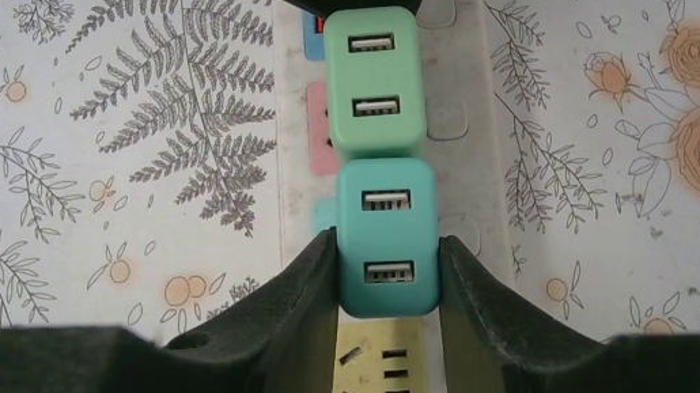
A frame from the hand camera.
If this photo were rotated 180 degrees, which would then sit nearer the top edge, the long white plastic power strip or the mint-green square USB plug at column 374, row 78? Answer: the long white plastic power strip
Turned upside down by a half turn, would the image show the long white plastic power strip in its right half? Answer: no
